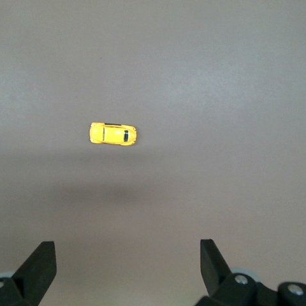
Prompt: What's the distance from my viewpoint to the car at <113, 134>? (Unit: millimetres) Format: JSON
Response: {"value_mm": 549}

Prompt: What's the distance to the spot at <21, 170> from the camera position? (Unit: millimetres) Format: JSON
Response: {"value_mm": 597}

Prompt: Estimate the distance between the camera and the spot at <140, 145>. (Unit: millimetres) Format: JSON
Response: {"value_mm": 579}

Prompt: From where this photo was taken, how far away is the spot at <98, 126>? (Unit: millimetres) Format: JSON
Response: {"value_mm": 552}

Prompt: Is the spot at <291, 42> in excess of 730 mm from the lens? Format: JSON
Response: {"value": false}

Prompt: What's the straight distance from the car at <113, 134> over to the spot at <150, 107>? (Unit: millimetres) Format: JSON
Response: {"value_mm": 103}

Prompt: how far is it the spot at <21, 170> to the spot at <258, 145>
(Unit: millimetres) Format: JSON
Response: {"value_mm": 570}

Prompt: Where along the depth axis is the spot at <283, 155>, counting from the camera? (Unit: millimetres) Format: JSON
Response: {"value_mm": 566}

